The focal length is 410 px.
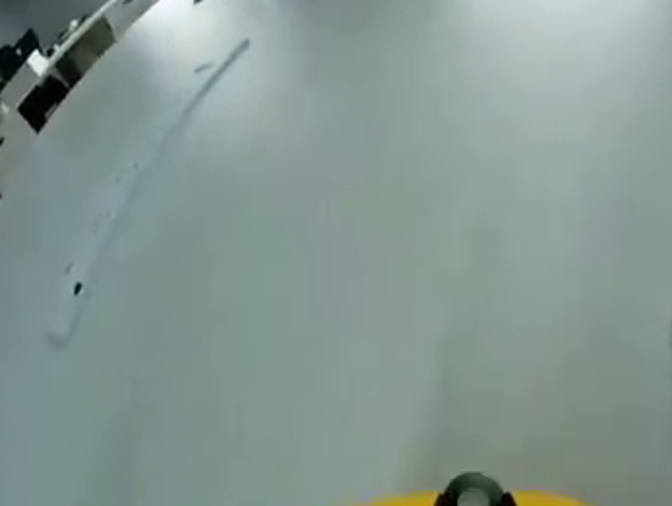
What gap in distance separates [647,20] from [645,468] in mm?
307

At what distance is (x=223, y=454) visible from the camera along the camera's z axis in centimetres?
15.3

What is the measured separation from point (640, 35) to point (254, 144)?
0.268m

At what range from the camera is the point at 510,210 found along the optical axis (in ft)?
0.518

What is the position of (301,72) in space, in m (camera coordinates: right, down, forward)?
(-0.033, -0.130, 0.279)

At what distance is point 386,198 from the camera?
0.185m

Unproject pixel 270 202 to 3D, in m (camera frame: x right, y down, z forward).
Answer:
(-0.035, -0.026, 0.213)

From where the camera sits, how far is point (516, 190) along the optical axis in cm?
16.2

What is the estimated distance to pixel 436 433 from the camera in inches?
4.93

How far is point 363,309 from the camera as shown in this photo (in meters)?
0.160

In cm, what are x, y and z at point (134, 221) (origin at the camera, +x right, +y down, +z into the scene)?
(-14.5, -2.5, 26.4)

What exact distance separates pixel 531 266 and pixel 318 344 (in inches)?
3.50

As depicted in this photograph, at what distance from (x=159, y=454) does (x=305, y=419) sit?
8.4cm

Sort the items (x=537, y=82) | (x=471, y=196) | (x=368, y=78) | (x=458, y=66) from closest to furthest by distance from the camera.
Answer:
(x=471, y=196) < (x=537, y=82) < (x=458, y=66) < (x=368, y=78)

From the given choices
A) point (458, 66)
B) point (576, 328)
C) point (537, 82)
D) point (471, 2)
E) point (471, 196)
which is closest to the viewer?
point (576, 328)

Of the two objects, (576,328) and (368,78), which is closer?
(576,328)

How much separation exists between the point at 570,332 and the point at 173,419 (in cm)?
17.6

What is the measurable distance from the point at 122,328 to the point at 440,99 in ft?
0.723

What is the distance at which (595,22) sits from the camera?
216 millimetres

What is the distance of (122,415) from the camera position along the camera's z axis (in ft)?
0.612

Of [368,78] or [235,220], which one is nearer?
[235,220]

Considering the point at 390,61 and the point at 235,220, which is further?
the point at 390,61

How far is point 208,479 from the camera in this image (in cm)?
15.0
